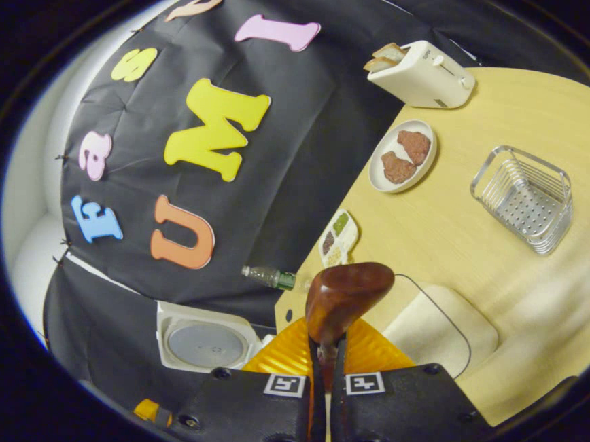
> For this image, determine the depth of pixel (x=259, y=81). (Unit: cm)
roughly 59.3 cm
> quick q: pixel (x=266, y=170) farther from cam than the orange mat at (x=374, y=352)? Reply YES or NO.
YES
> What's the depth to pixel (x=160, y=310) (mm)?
roughly 343 mm
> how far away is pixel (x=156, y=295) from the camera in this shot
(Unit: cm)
roughly 99.4 cm
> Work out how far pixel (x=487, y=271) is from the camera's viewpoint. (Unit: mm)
roughly 199 mm
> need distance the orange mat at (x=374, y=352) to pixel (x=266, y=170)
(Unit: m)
roughly 0.745 m
